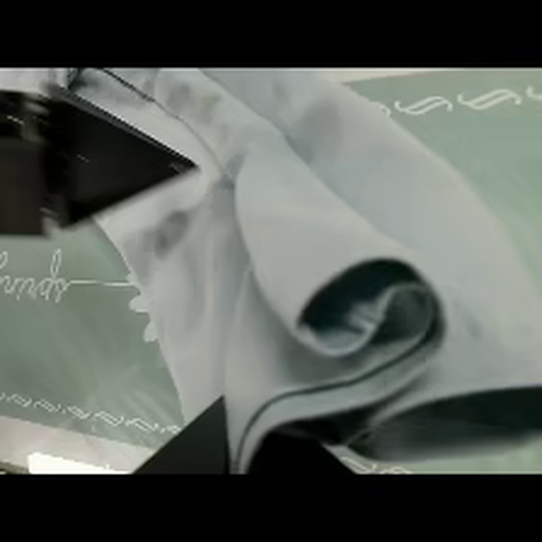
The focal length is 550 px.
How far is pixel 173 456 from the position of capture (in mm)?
140

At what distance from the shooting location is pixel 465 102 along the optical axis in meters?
0.337

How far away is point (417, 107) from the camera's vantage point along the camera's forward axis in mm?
350

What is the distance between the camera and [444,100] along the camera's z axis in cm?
34.3

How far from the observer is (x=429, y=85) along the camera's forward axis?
34.5 cm
